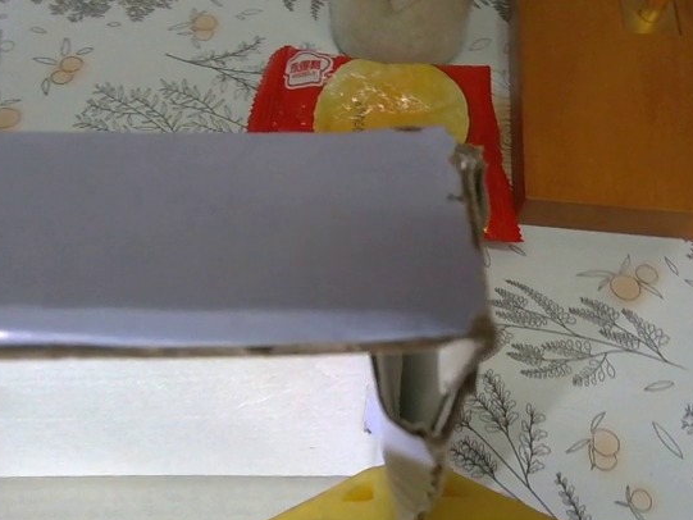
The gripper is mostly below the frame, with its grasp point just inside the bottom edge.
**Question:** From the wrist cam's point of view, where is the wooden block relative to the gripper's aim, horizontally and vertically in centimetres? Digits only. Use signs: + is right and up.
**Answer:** [+10.7, +5.1]

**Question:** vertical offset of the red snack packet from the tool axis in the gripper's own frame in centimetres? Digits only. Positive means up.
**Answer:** +6.5

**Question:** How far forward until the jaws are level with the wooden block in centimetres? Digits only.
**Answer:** 13.8

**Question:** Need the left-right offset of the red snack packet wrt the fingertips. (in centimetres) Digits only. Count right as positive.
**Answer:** -3.4

